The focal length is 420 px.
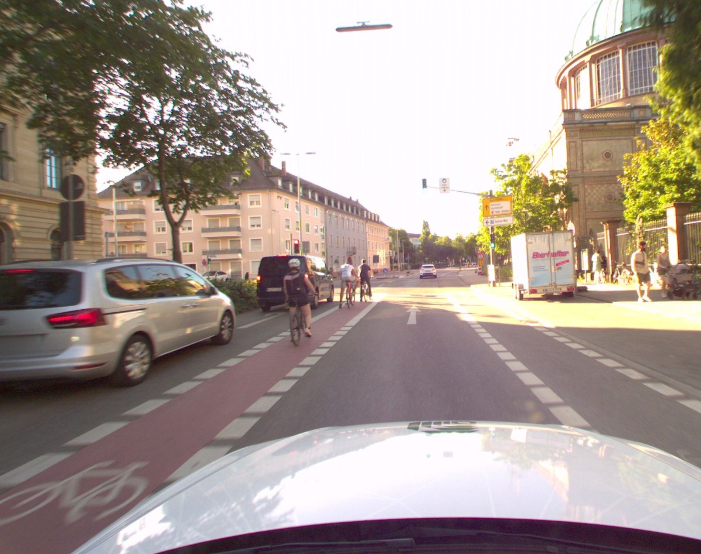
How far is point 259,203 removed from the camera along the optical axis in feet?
179

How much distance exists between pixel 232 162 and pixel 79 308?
9.65m

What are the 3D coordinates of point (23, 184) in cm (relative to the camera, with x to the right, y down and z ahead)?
(-1619, -475, 2542)

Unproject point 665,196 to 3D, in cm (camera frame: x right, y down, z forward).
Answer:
(1350, -339, 1568)

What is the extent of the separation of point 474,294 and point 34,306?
58.3ft

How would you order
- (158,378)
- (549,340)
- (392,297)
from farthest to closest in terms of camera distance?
(392,297)
(549,340)
(158,378)

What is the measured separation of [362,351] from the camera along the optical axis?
307 inches

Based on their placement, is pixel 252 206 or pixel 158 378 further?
pixel 252 206

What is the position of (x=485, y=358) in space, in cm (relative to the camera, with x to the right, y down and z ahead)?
(225, 132, 669)

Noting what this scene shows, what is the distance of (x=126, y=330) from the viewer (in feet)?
20.1

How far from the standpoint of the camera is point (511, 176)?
26684 millimetres

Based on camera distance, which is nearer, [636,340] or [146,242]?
[636,340]

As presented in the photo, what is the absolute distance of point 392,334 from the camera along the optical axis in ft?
31.1

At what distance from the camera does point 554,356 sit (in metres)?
6.53

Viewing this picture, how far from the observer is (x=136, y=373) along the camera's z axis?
645cm

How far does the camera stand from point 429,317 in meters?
12.3

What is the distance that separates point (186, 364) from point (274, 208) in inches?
1889

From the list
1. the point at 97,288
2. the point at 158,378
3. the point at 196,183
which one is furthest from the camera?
the point at 196,183

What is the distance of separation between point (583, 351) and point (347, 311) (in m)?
9.22

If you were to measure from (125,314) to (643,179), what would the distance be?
66.8ft

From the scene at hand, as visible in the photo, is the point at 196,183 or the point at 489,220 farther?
the point at 489,220

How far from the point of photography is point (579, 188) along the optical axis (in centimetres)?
2401

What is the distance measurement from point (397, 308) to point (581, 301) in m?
6.63
